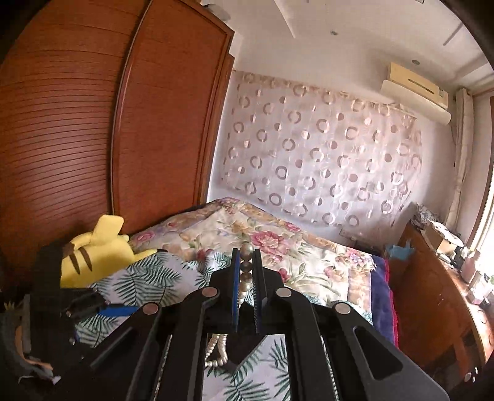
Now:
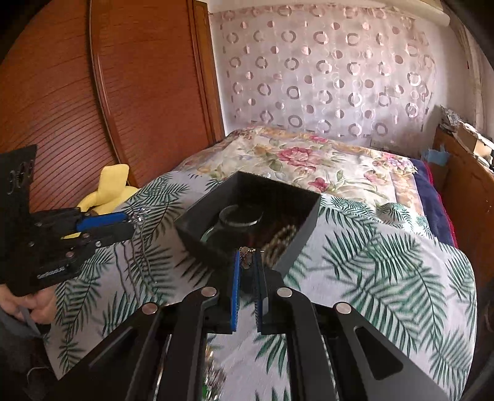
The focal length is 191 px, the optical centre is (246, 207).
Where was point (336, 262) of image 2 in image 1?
[277, 358]
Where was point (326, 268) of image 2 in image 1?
[270, 360]
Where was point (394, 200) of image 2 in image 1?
[344, 298]
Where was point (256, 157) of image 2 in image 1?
[232, 235]
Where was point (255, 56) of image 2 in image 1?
[258, 127]
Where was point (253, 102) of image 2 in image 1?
[242, 170]
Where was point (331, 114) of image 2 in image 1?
[310, 200]
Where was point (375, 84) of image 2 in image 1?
[358, 179]
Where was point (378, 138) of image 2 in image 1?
[349, 228]
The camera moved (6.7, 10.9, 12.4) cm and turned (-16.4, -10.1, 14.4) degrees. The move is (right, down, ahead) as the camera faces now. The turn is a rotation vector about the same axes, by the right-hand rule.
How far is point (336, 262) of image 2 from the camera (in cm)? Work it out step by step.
Same point in image 1: (277, 358)
Lens distortion: too large to triangulate
Depth ≈ 20.2 cm
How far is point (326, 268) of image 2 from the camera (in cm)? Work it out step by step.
Same point in image 1: (270, 360)
Lens distortion: too large to triangulate
Depth ≈ 19.9 cm
